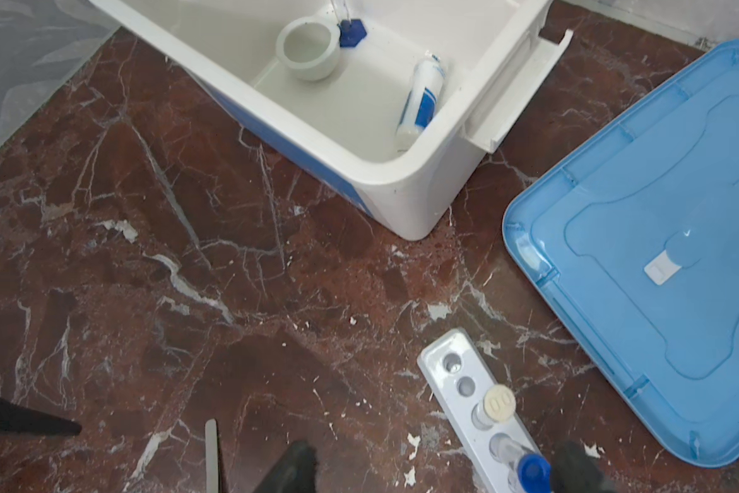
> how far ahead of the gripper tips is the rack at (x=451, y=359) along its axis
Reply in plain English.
For the fingertips to be even with the rack at (x=451, y=359), the arm must advance 7.1 inches.
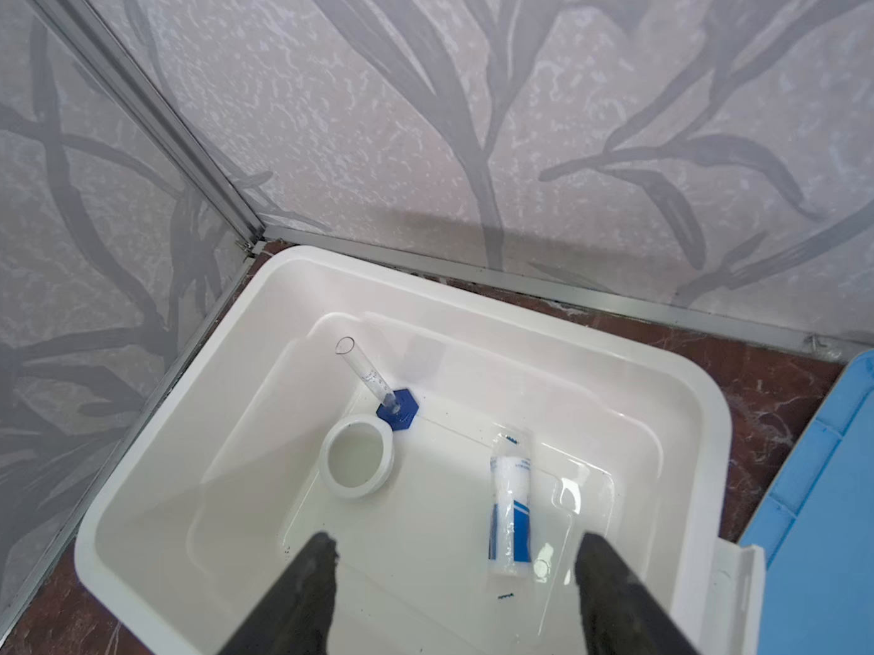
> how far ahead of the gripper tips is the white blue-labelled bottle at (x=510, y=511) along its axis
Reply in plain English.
For the fingertips to be even with the white blue-labelled bottle at (x=510, y=511), the arm must advance 6.8 inches.
